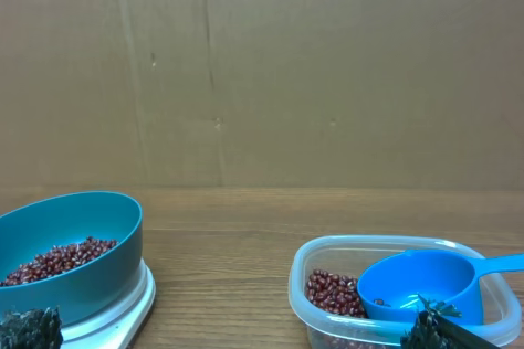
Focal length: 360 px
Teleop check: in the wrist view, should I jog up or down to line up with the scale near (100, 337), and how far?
down by 6.8 inches
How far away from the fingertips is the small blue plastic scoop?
around 10.5 inches
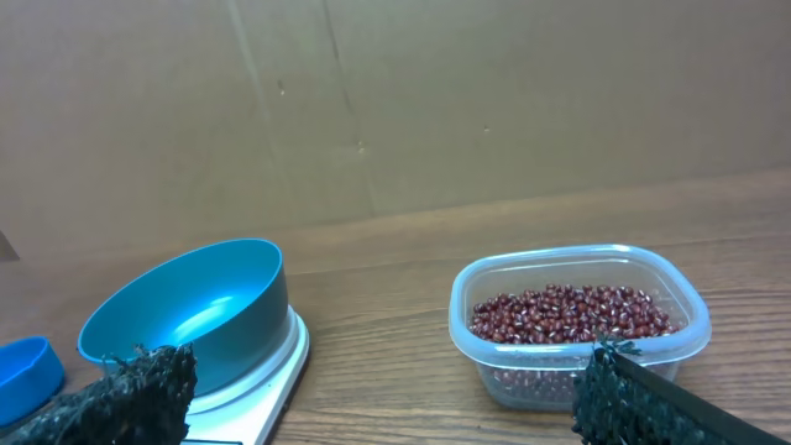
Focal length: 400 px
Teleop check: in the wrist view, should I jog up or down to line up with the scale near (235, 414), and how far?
down by 7.7 inches
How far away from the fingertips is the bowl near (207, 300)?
around 14.9 inches
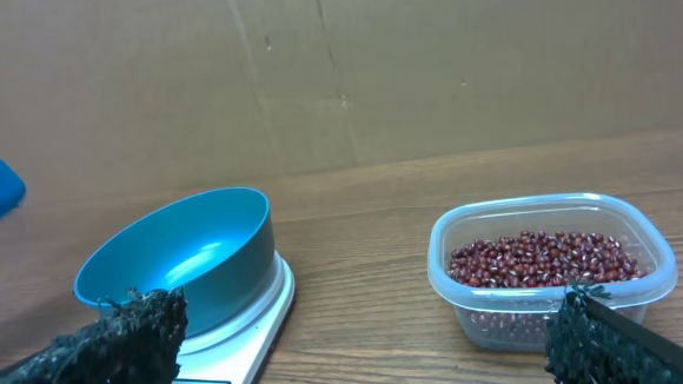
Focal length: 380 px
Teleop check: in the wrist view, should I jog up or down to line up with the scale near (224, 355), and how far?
down by 7.7 inches
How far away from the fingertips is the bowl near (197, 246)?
around 14.9 inches
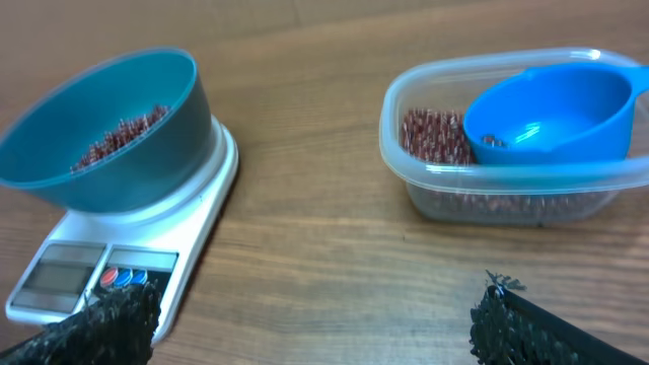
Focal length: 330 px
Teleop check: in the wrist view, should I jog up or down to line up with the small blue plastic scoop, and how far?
up by 0.7 inches
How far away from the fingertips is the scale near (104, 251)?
around 9.8 inches
